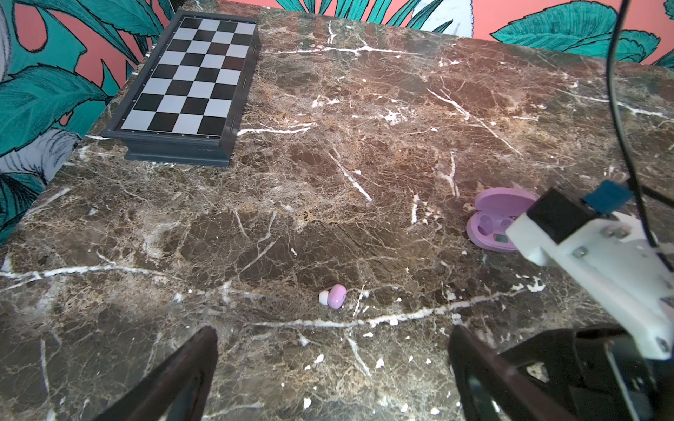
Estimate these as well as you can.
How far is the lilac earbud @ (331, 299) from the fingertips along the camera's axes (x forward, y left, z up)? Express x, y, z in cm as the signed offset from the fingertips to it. (12.9, -0.2, -3.4)
